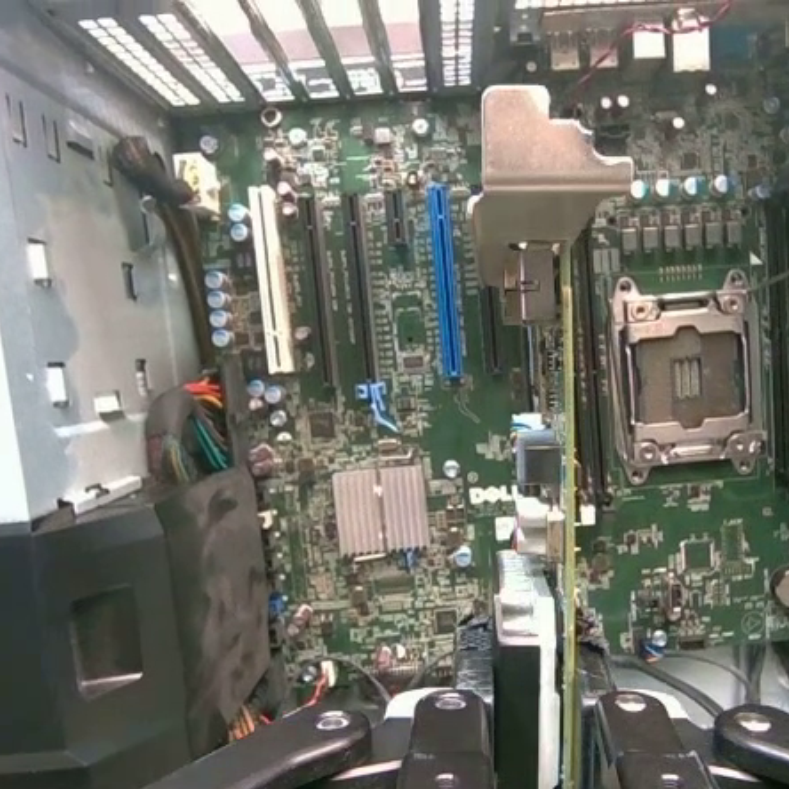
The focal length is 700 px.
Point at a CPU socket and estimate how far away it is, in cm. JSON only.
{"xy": [683, 347], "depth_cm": 34.7}
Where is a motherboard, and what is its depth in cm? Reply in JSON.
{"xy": [395, 382], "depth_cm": 34.5}
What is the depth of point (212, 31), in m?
0.25
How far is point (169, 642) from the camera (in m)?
0.23
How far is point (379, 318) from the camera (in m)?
0.34
